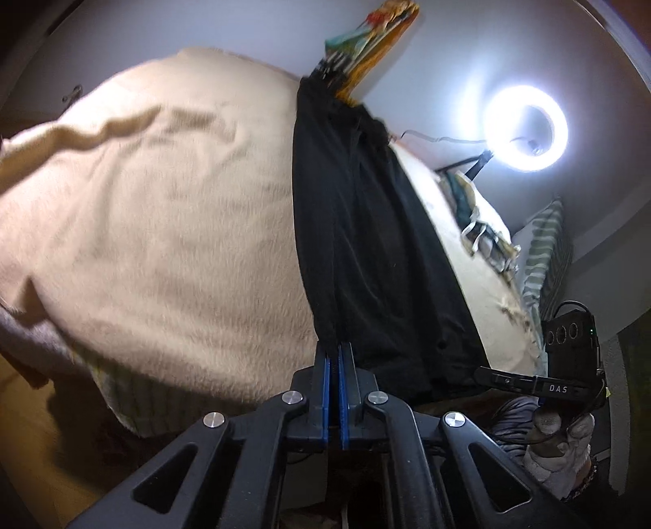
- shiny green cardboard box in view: no
